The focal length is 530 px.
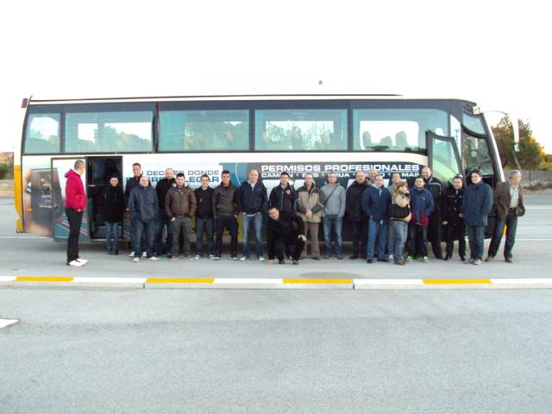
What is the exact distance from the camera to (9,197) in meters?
37.7

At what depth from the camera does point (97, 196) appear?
38.2ft

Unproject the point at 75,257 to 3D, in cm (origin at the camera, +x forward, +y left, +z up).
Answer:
(1012, 386, -97)

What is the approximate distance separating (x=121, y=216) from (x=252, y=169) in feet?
9.65

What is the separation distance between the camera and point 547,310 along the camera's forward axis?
673 centimetres

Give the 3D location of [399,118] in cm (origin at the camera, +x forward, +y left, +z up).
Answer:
(1086, -255, 182)

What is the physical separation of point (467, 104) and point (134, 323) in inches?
327

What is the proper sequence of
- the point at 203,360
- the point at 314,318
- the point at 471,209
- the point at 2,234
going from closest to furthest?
the point at 203,360 < the point at 314,318 < the point at 471,209 < the point at 2,234

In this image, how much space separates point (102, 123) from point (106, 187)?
142 cm

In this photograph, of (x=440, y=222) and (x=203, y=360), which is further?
(x=440, y=222)

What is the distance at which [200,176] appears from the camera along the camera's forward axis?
1105cm

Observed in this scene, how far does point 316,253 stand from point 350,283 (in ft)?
8.70

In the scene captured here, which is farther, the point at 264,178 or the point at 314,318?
the point at 264,178

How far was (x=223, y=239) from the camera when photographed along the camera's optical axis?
45.4 feet

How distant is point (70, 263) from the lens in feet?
33.2

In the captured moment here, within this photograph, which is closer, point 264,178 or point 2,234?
point 264,178

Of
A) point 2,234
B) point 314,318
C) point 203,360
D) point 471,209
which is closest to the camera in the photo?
point 203,360

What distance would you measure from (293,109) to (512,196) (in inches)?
183

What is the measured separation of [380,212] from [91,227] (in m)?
6.35

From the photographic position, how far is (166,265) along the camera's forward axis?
1019 centimetres

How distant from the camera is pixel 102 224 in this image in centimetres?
1184

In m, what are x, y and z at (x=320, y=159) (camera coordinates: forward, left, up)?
(10.95, -0.92, 1.00)

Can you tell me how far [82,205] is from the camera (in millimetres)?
9766
